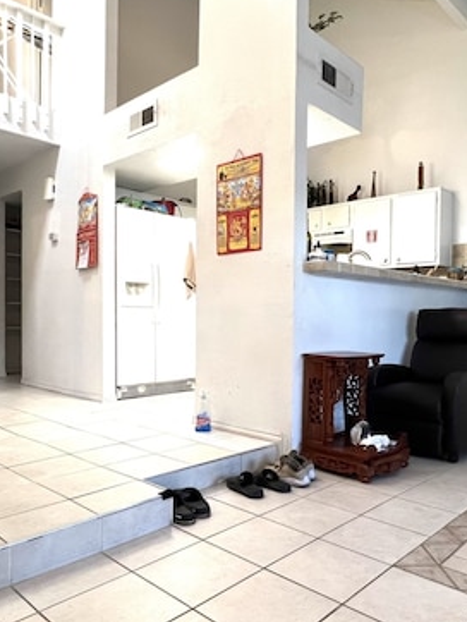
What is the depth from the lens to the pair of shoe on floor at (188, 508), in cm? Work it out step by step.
Opposite edges: (161, 498), (205, 498)
Physical size across the line of sight ≈ 20.0 cm
Size in the image = 205 - 161 = 44 px
Focal length ≈ 480 px
Depth = focal length × physical size / size in the image = 480 × 20.0 / 44 = 218.2 cm
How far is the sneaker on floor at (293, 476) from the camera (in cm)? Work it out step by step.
Opposite edges: (269, 468), (312, 463)
Physical size across the line of sight ≈ 23.7 cm
Size in the image = √((312 - 269)² + (468 - 463)²) = 43 px
Depth = focal length × physical size / size in the image = 480 × 23.7 / 43 = 264.6 cm
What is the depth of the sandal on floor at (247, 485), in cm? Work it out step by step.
Opposite edges: (226, 478), (263, 496)
Physical size across the line of sight ≈ 21.8 cm
Size in the image = √((263 - 226)² + (496 - 478)²) = 41 px
Depth = focal length × physical size / size in the image = 480 × 21.8 / 41 = 255.2 cm
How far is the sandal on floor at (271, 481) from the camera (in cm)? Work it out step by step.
Opposite edges: (255, 475), (291, 486)
Physical size across the line of sight ≈ 19.9 cm
Size in the image = √((291 - 255)² + (486 - 475)²) = 38 px
Depth = focal length × physical size / size in the image = 480 × 19.9 / 38 = 251.4 cm
